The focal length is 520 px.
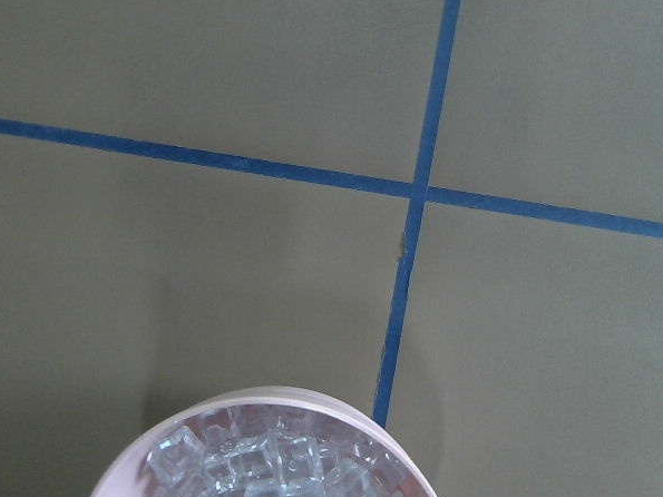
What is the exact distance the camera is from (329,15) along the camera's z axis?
337 millimetres

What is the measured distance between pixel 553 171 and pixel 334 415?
215 mm

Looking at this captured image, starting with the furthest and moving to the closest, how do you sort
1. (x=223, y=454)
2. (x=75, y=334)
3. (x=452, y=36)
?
(x=75, y=334)
(x=452, y=36)
(x=223, y=454)

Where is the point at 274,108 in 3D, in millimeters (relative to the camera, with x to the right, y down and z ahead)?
(-38, -93, 343)

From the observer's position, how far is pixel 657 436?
0.352 metres

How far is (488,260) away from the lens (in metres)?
0.347

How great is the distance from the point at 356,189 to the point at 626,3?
0.696 ft

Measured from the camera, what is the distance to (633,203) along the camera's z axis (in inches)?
13.39

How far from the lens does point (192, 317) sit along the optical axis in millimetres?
356

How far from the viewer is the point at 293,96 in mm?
342

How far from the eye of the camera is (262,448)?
302 millimetres

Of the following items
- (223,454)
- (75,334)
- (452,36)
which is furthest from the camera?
(75,334)

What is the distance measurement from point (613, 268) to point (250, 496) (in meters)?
0.273

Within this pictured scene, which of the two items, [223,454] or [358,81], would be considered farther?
[358,81]

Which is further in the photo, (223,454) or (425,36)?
(425,36)

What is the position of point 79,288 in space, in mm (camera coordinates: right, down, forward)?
(-174, 27, 357)

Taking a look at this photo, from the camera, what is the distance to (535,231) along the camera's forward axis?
0.344 metres

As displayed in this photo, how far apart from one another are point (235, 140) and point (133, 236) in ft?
0.316

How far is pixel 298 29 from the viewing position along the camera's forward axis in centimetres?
33.9

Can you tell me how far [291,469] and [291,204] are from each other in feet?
0.542

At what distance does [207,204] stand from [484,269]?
19.2 centimetres

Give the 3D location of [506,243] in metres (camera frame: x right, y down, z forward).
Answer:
(0.117, -0.003, 0.345)
